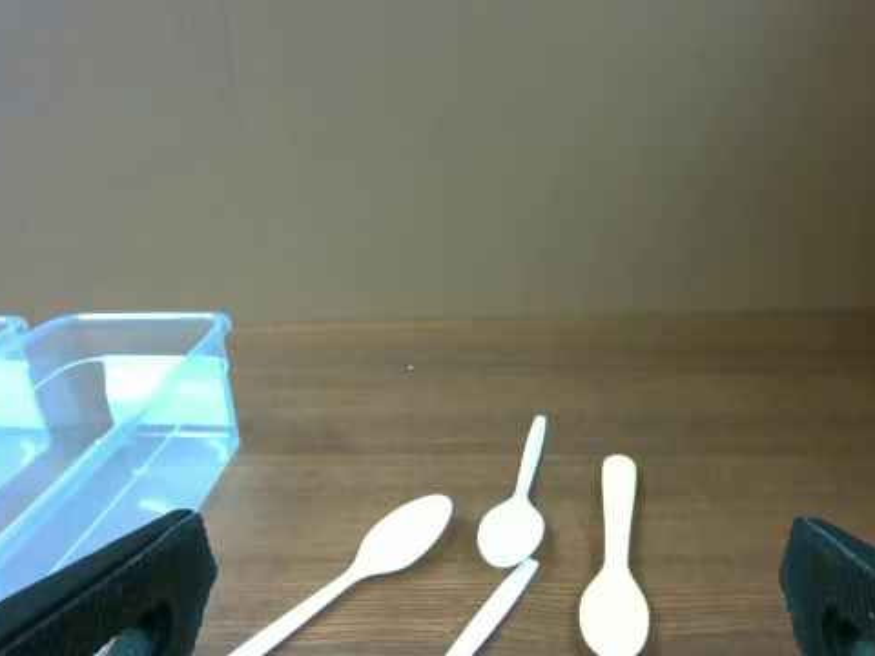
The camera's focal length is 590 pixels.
Give me the depth of the white spoon at pixel (398, 540). I need it in cm.
About 34.3 centimeters
Left or right: which way must the jaws travel to line up with the white spoon at pixel (398, 540)?
Left
